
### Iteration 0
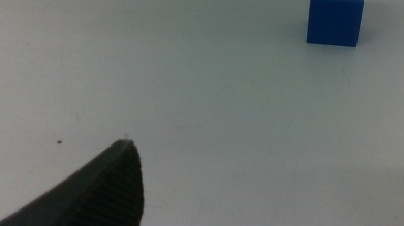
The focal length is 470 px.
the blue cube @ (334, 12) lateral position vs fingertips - Right by 2.5 in.
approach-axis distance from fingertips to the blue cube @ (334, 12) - 13.1 in.

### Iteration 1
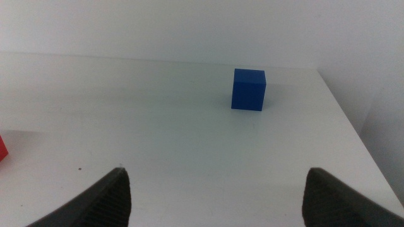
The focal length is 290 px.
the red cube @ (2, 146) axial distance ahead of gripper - 8.4 in.

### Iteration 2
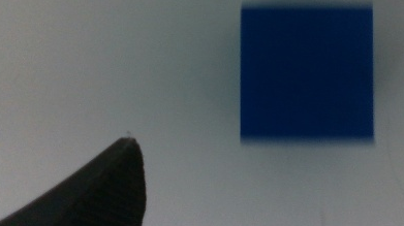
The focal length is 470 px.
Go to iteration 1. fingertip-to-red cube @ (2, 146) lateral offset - Left by 9.9 in.
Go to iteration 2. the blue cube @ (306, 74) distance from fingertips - 2.3 in.
